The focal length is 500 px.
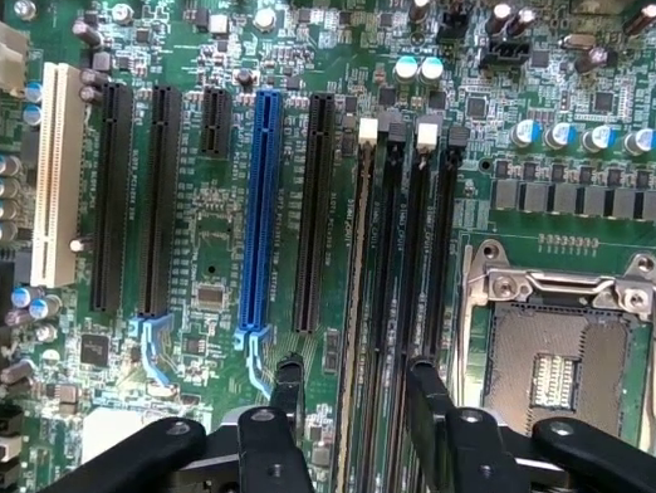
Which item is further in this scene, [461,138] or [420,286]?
[420,286]

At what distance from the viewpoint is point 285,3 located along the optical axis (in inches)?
7.44

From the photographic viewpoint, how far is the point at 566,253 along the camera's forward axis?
186 millimetres

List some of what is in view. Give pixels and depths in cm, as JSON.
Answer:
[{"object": "open processor socket", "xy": [559, 362], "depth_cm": 18.7}, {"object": "ram", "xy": [358, 269], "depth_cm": 18.9}]

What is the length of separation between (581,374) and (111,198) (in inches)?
7.55

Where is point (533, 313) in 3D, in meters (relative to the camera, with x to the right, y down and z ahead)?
(0.076, 0.025, 0.186)

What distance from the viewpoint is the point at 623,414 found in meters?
0.19

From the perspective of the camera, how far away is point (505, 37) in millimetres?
182

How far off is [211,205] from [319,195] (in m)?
0.04

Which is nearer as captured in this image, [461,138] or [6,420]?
[461,138]

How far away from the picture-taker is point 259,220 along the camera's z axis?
0.611 feet

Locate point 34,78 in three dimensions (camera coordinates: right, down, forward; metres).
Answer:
(-0.120, -0.069, 0.197)

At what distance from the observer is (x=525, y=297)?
186 millimetres

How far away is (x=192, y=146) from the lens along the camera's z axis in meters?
0.20

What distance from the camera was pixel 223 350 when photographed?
0.20m

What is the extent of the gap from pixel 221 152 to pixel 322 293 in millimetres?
67

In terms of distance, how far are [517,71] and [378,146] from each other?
2.31 inches
